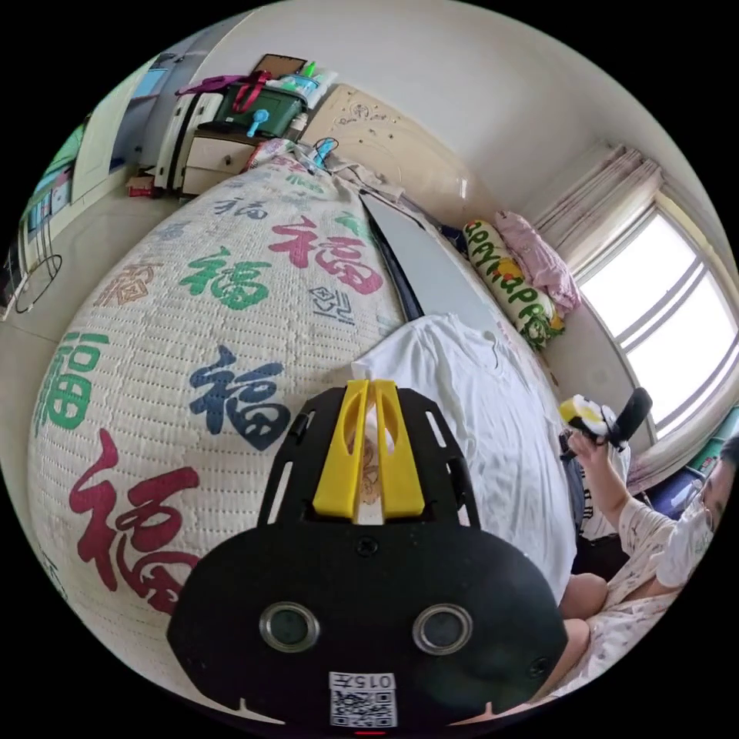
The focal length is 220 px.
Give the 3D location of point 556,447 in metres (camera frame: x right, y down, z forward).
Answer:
(0.783, 0.299, 0.681)

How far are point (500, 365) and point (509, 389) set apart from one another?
0.10m

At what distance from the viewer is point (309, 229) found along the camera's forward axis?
1.789 feet

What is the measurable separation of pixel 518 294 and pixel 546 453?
1.58 meters

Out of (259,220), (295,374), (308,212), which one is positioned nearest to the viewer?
(295,374)

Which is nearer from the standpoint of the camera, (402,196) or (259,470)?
(259,470)

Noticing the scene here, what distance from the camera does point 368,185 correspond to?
1479 millimetres

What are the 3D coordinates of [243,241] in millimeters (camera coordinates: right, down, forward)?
(-281, -297, 371)

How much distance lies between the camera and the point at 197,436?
0.609 feet

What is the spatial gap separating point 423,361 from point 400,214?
1.57 metres

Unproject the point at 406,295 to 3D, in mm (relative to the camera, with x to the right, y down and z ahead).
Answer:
(98, -227, 578)

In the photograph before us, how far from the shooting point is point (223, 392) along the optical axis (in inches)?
8.82

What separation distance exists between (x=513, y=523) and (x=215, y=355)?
63.7cm

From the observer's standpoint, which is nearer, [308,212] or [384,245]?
[308,212]

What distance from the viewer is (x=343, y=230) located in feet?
2.13

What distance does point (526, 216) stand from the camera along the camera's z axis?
208.4 centimetres

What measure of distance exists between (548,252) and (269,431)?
2536mm

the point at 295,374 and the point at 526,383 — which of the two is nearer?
the point at 295,374

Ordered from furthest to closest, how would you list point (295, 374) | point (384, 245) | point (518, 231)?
1. point (518, 231)
2. point (384, 245)
3. point (295, 374)

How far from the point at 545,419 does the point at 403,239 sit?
1.07 meters

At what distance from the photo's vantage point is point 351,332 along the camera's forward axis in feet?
1.27

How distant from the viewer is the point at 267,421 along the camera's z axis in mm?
240

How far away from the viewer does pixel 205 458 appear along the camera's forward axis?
0.18 meters
